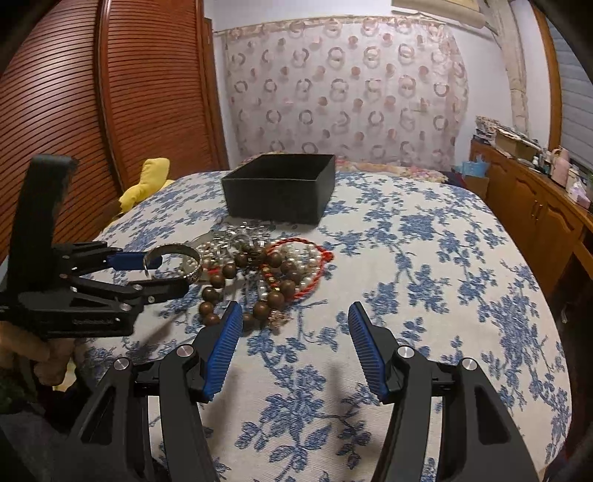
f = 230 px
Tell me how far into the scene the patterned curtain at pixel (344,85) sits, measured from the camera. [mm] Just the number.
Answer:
1622
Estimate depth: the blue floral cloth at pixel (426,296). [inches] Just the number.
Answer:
6.7
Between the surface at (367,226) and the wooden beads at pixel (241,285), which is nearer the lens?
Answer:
wooden beads at pixel (241,285)
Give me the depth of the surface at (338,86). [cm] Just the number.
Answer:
163.6
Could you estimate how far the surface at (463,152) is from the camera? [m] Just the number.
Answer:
1.593
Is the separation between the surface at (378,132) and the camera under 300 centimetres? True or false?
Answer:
true
